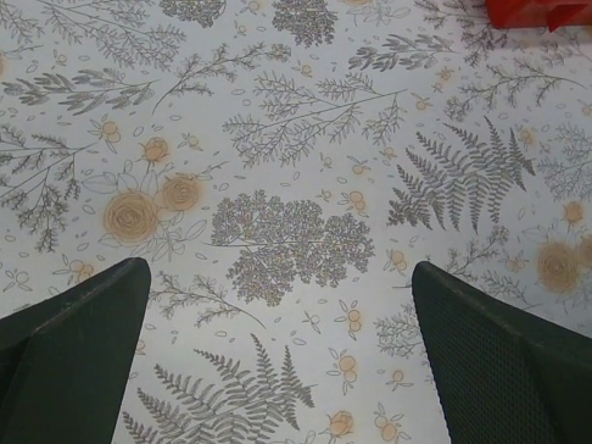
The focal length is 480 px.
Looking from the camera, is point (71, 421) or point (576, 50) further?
point (576, 50)

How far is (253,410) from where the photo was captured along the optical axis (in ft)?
1.138

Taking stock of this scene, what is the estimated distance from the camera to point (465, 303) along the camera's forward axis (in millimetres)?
108

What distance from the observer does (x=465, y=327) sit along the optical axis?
4.23 inches

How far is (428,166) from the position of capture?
41.6cm

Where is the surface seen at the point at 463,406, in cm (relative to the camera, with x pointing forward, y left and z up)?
(10.9, -3.8, -4.2)

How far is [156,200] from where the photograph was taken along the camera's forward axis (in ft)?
1.175

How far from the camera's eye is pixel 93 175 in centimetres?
35.1

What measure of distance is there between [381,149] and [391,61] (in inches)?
3.33

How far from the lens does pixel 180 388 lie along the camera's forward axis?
1.111 ft

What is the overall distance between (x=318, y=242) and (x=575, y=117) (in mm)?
289

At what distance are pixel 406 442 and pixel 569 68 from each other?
383 mm

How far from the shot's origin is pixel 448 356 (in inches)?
4.67

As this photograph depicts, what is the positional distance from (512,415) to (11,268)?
338mm

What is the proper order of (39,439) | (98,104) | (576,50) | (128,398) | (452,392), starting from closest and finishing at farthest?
(39,439)
(452,392)
(128,398)
(98,104)
(576,50)

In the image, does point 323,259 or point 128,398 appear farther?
point 323,259

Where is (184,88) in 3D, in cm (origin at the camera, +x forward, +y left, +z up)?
(37.9, 9.0, 10.7)

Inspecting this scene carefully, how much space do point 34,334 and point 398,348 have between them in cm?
33.2

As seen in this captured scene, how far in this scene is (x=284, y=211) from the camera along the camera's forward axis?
379mm

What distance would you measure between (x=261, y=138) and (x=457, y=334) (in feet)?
0.973

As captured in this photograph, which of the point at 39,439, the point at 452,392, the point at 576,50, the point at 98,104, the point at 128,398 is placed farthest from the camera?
the point at 576,50

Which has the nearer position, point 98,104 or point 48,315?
point 48,315

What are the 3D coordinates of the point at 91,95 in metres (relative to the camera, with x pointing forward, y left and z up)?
(0.361, 0.158, 0.097)
